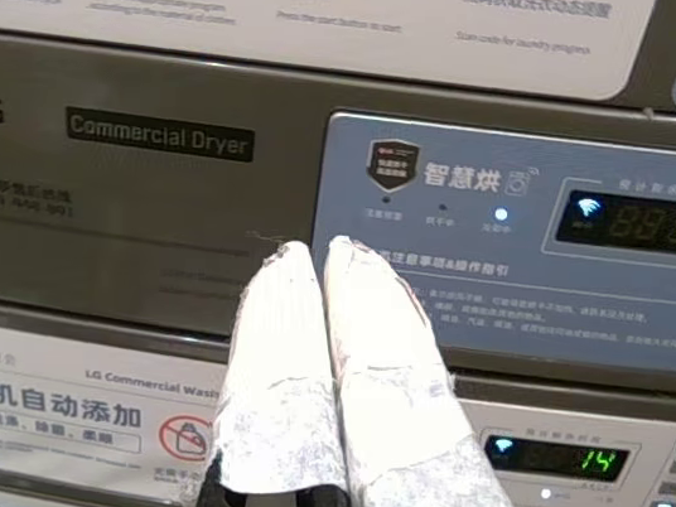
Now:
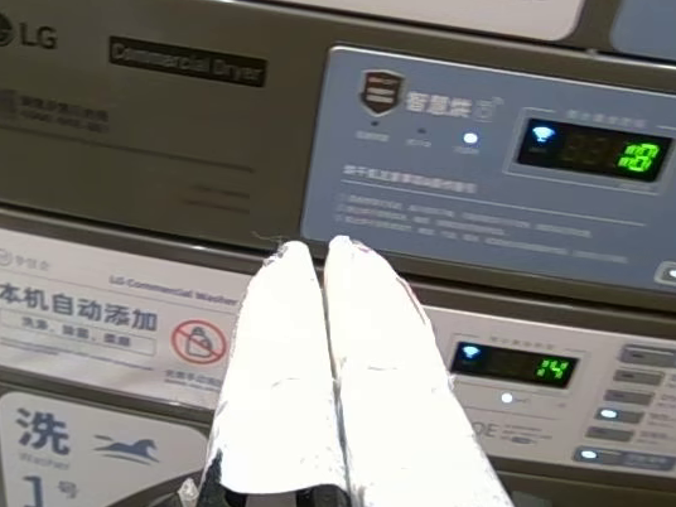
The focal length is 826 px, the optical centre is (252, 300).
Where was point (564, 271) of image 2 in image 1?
[613, 358]
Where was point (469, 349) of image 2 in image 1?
[502, 443]
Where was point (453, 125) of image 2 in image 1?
[480, 200]
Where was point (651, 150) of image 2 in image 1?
out of view
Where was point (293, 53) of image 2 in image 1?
[285, 122]
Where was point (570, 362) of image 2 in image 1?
[619, 454]
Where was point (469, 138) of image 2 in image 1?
[500, 214]
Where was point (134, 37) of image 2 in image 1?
[95, 107]
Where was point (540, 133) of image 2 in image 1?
[585, 206]
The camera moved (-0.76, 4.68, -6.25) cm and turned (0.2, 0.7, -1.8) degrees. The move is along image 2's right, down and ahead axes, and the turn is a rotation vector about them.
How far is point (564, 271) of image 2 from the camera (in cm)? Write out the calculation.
Match in image 1: (613, 358)
Lens distortion: small
Without the rotation = (613, 358) rotated by (-0.2, -0.7, 1.8) degrees = (599, 372)
Shift in y = 372 − 271 = 101 px
Pixels from centre = 372 − 300 = 72 px
Depth = (focal length × move down − pixels from centre × move ahead) / shift = (826 × 4.68 − 72 × (-6.25)) / 101 = (3865.68 − (-450)) / 101 = 4315.68 / 101 = 42.7 cm
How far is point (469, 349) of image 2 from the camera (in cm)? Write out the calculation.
Match in image 1: (502, 443)
Lens distortion: small
Without the rotation = (502, 443) rotated by (-0.2, -0.7, 1.8) degrees = (487, 453)
Shift in y = 453 − 349 = 104 px
Pixels from centre = 453 − 300 = 153 px
Depth = (focal length × move down − pixels from centre × move ahead) / shift = (826 × 4.68 − 153 × (-6.25)) / 104 = (3865.68 − (-956.25)) / 104 = 4821.93 / 104 = 46.4 cm
